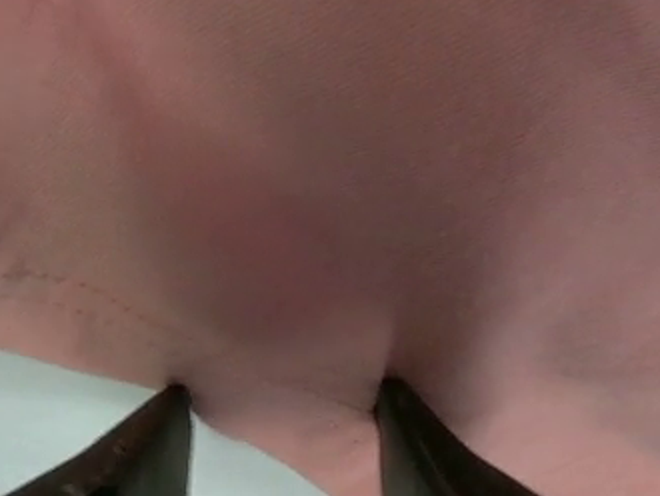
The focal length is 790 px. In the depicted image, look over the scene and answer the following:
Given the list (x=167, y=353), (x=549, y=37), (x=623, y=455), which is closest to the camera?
(x=549, y=37)

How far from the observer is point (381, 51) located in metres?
0.10

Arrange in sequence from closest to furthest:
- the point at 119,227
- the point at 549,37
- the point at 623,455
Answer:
the point at 549,37, the point at 119,227, the point at 623,455

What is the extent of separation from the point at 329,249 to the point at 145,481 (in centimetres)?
4.3

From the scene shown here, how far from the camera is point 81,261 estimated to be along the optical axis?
0.12 metres

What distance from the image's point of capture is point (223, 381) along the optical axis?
0.471 feet

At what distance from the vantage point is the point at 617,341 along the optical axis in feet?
0.43

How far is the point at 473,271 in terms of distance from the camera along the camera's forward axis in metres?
0.12

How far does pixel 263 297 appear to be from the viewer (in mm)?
127

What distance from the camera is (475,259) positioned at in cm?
12.1

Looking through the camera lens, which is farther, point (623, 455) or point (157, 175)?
point (623, 455)

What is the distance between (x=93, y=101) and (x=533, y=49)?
0.06 meters

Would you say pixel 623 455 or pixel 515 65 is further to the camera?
pixel 623 455

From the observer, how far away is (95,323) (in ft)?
0.43

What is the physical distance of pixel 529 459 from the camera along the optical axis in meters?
0.16

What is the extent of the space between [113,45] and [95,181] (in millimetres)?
22

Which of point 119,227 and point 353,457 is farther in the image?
point 353,457

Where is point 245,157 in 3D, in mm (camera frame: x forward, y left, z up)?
(107, 12, 12)

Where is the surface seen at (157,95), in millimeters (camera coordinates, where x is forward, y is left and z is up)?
(101, 22, 19)

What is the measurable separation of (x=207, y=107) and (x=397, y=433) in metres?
0.06

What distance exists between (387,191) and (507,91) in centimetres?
2.2

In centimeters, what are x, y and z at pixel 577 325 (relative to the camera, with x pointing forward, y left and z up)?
(13.1, -4.1, -1.3)

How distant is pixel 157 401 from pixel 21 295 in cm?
2.8
